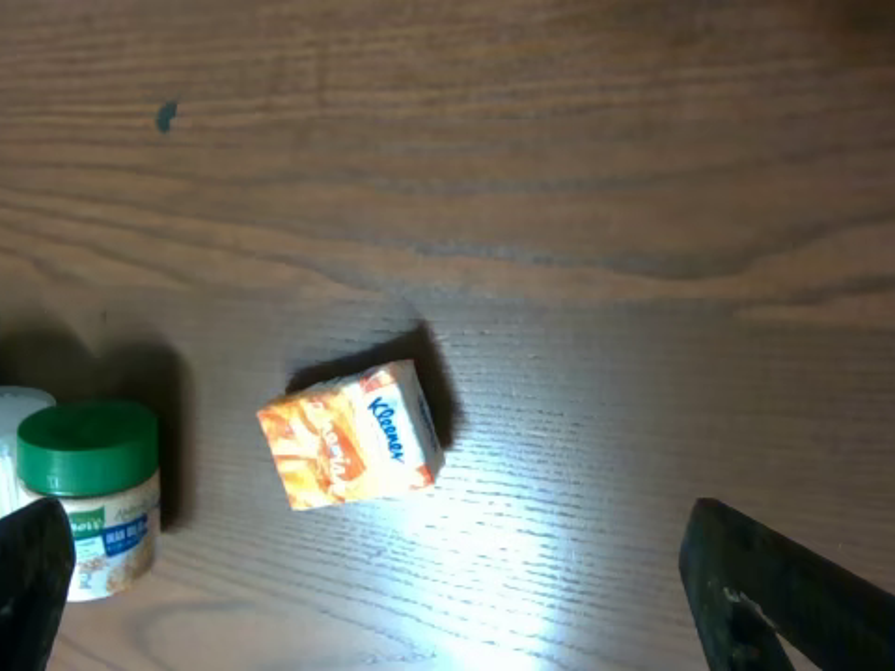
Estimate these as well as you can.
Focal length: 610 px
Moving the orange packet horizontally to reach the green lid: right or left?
left
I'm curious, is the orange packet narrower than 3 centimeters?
Nope.
